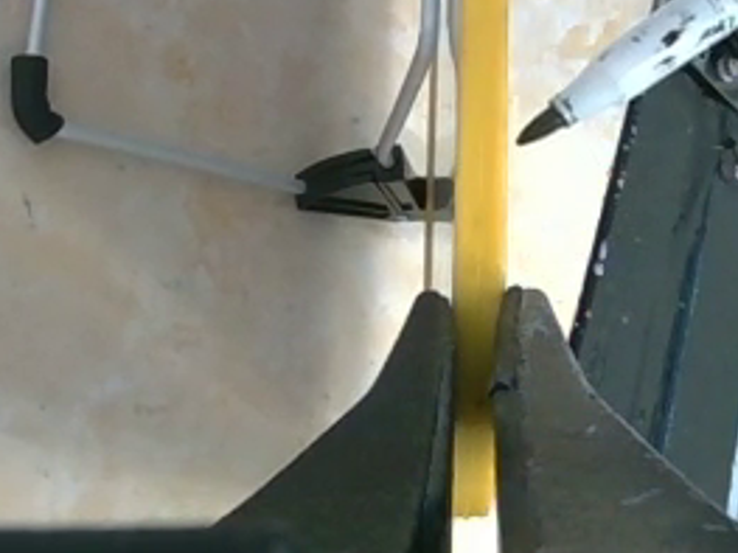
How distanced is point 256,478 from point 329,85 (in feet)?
0.47

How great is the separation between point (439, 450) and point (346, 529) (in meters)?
0.02

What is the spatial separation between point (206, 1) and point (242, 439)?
146 mm

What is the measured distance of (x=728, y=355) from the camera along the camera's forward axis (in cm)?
58.2

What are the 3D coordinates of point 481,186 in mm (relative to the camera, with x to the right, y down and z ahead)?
(14, -12, 154)

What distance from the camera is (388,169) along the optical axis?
0.44 m

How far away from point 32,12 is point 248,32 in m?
0.08

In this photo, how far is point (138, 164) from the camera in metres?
0.39

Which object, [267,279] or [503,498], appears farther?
[267,279]

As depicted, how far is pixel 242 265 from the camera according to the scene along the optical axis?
1.342 ft

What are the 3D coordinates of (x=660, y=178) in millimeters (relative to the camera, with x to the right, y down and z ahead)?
(139, -47, 567)

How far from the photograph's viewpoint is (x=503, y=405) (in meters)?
0.11

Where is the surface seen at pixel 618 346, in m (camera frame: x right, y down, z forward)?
(0.111, 0.031, 0.533)

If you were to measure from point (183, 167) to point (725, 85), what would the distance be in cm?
32.8

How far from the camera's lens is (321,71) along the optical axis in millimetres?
441

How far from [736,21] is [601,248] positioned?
14.80 inches

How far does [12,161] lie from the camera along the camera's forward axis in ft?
1.18

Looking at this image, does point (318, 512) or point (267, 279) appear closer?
point (318, 512)

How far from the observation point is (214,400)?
0.40 metres

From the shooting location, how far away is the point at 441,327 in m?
0.13
